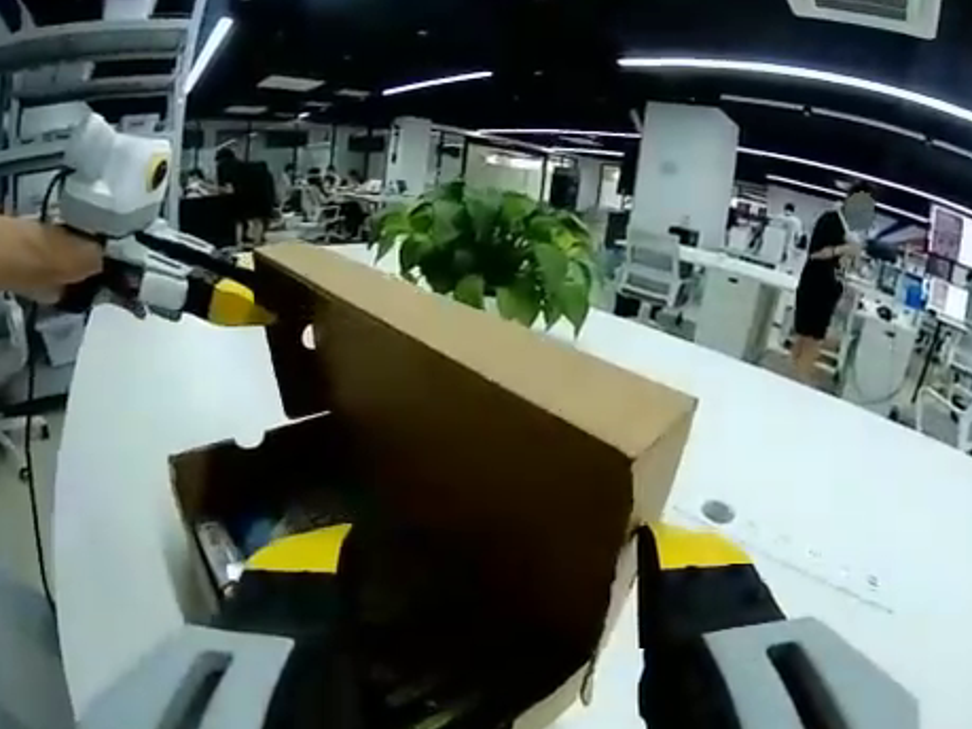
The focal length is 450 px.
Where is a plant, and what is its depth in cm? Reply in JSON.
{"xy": [479, 246], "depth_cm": 61.4}
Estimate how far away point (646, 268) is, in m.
3.21
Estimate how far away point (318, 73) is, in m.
4.92
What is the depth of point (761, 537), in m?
0.38
